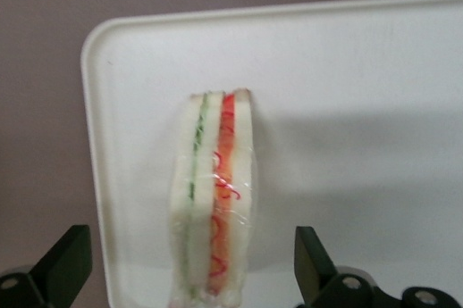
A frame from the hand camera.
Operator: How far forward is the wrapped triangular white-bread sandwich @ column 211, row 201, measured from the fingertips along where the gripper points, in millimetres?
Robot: About 31 mm.
